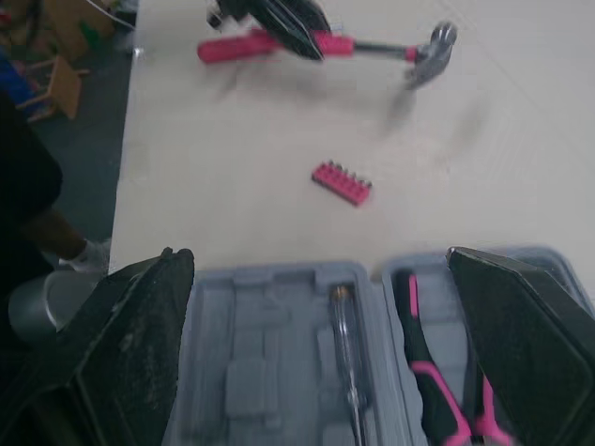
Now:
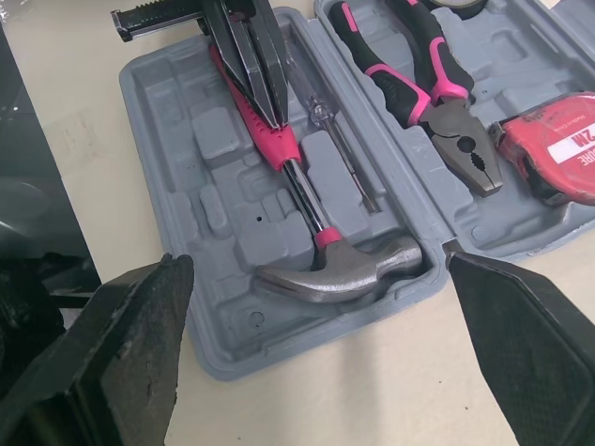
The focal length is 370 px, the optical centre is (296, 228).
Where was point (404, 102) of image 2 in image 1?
[441, 424]
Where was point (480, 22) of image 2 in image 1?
hidden
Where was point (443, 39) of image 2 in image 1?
hidden
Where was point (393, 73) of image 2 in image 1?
[439, 384]
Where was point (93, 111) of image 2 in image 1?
hidden
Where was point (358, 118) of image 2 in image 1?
[387, 429]
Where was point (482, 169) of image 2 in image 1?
out of view
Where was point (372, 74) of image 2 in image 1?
[417, 372]
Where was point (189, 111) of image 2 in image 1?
[233, 335]
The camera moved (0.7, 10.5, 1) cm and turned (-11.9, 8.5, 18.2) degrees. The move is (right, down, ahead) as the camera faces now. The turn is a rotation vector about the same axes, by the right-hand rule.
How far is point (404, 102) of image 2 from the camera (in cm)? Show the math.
In image 1: (441, 424)
Lens distortion: small
Without the rotation = (441, 424) rotated by (11.9, -8.5, -18.2) degrees = (409, 289)
Parallax in y = 289 - 102 = 187 px
Pixels from centre = 289 - 228 = 61 px
Depth = (focal length × move down - pixels from centre × move ahead) / parallax = (370 × 10.5 - 61 × 1) / 187 = (3885 - 61) / 187 = 3824 / 187 = 20.4 cm
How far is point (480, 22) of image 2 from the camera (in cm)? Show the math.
In image 1: hidden, so can't triangulate
Depth ≈ 23.1 cm
